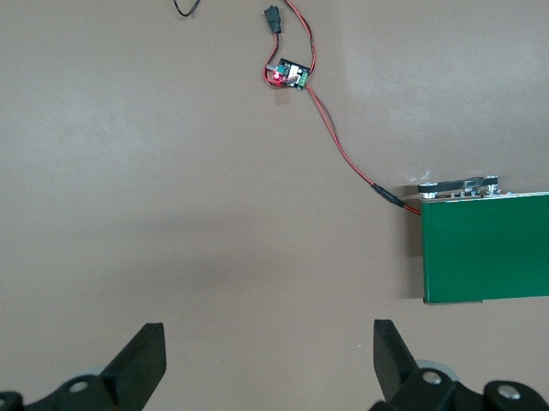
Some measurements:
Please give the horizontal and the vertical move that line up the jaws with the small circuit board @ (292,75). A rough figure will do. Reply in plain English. 1 centimetre to the right and 21 centimetres up, then it's aligned.
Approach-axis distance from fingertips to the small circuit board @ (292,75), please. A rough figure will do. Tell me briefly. Still 40 centimetres.
